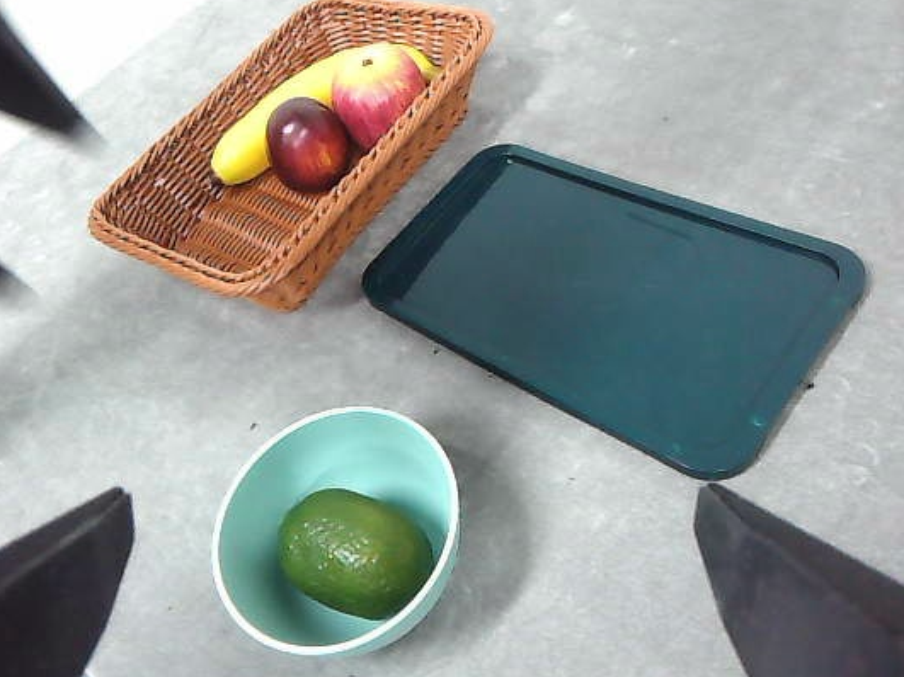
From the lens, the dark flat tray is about 18 inches away.
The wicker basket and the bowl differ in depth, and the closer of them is the bowl.
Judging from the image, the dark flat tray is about 11 inches long.
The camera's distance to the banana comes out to 23 inches.
